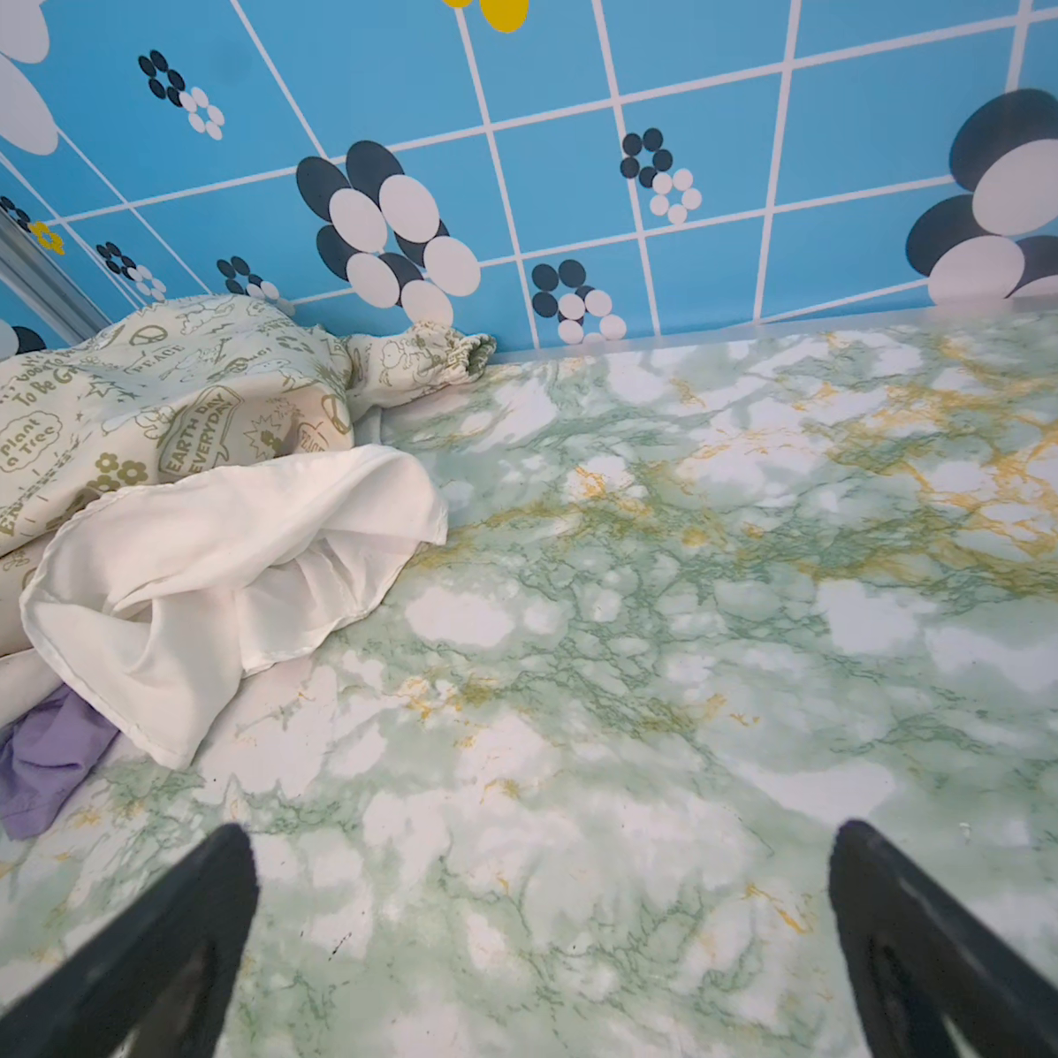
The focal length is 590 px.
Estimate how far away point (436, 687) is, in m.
0.37
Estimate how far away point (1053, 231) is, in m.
0.39
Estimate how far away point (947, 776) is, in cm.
25.7
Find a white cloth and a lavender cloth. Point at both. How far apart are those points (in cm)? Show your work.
White cloth: at (200, 580), depth ≈ 38.5 cm
Lavender cloth: at (41, 760), depth ≈ 41.4 cm
Offset in the image plane ≈ 17.6 cm
Depth offset = 41.4 - 38.5 = 2.9 cm
Total distance = √(offset in the image plane² + depth offset²) = √(17.6² + 2.9²) = 17.8 cm
